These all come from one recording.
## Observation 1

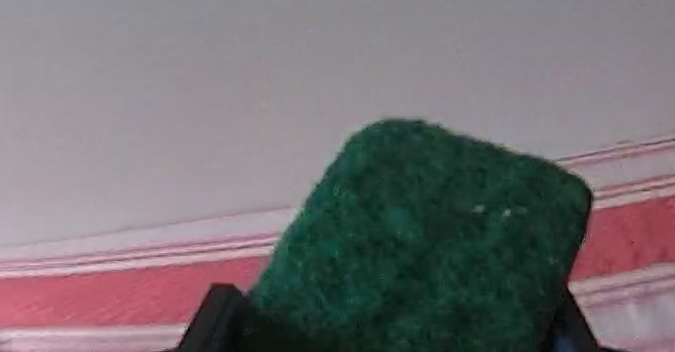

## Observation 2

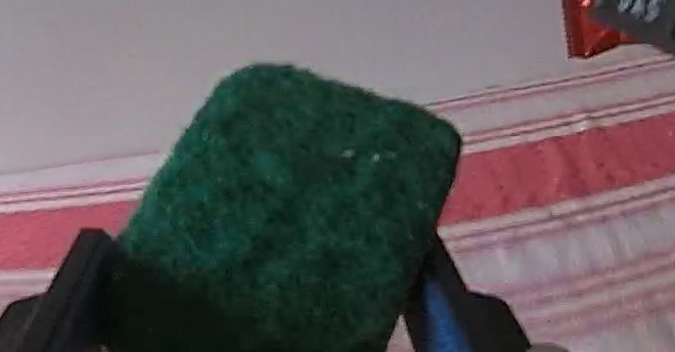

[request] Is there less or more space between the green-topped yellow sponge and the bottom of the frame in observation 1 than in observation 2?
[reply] less
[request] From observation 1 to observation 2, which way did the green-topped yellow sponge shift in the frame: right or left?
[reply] left
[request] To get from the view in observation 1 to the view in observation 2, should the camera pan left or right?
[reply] right
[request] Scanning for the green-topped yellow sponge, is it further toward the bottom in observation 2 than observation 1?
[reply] no
